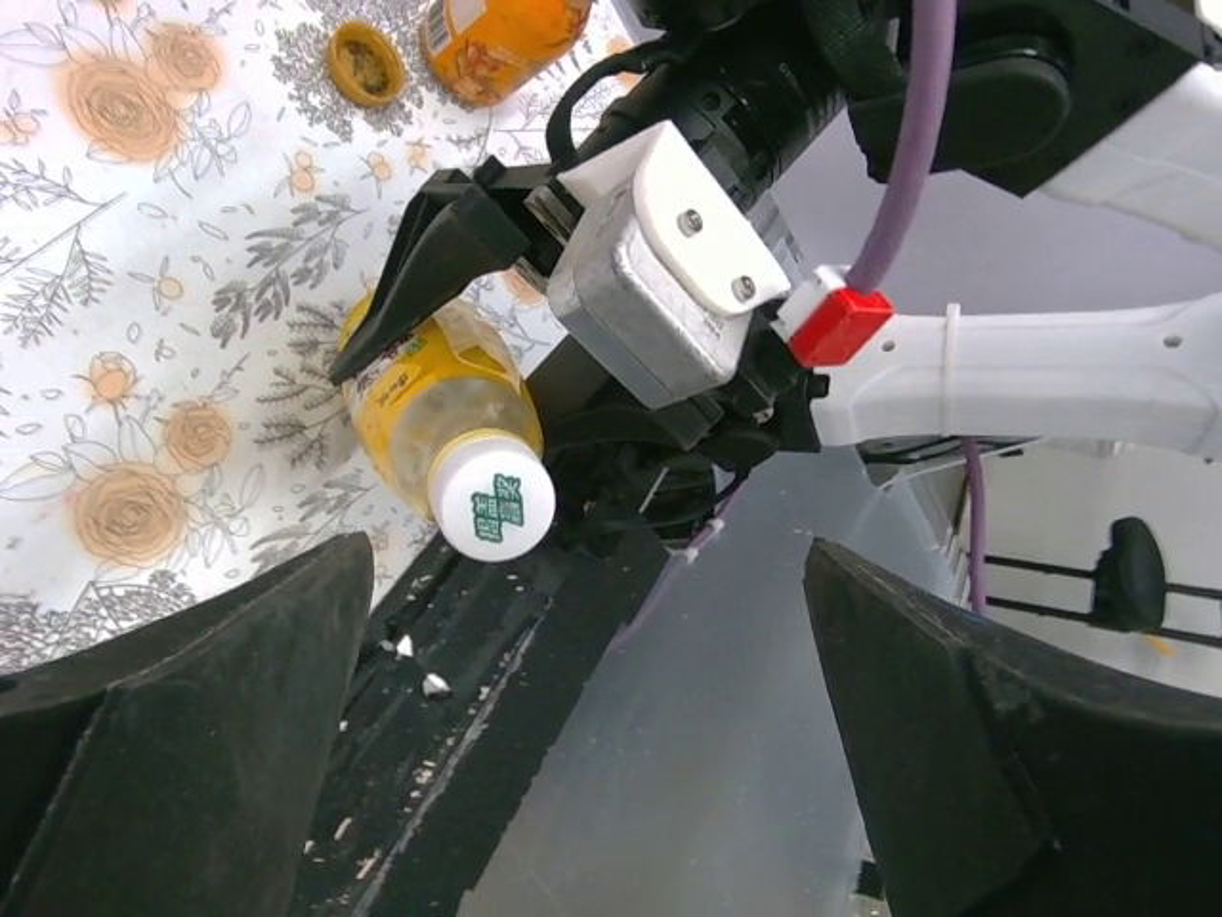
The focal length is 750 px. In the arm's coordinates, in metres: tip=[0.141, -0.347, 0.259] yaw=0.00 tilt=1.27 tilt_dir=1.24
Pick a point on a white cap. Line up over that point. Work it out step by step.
White cap: at (491, 501)
Spot straight below the gripper: (183, 604)
Gap right in the picture ~ 0.004 m
Gap up in the picture ~ 0.017 m
Picture right, in the arm's axes = (cos(yaw), sin(yaw)) = (cos(0.00), sin(0.00)) = (1.000, 0.000)
Picture up, in the arm's axes = (-sin(yaw), cos(yaw)) = (0.000, 1.000)
Move = gap right * picture right + gap up * picture up = 0.004 * (1.000, 0.000) + 0.017 * (0.000, 1.000) = (0.004, 0.017) m
Target = tip + move = (0.141, -0.347) + (0.004, 0.017) = (0.145, -0.330) m
Distance to move = sqrt(0.004**2 + 0.017**2) = 0.017 m
Lined up before moving (within 0.02 m)? 0.017 < 0.02, so yes
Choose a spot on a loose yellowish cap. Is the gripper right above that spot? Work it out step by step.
Loose yellowish cap: at (363, 60)
Spot straight below the gripper: (183, 604)
Gap right in the picture ~ 0.043 m
Gap up in the picture ~ 0.289 m
Picture right, in the arm's axes = (cos(yaw), sin(yaw)) = (cos(0.00), sin(0.00)) = (1.000, 0.000)
Picture up, in the arm's axes = (-sin(yaw), cos(yaw)) = (0.000, 1.000)
Move = gap right * picture right + gap up * picture up = 0.043 * (1.000, 0.000) + 0.289 * (0.000, 1.000) = (0.043, 0.289) m
Target = tip + move = (0.141, -0.347) + (0.043, 0.289) = (0.184, -0.058) m
Distance to move = sqrt(0.043**2 + 0.289**2) = 0.292 m
Lined up (within 0.02 m)? 0.292 >= 0.02, so no
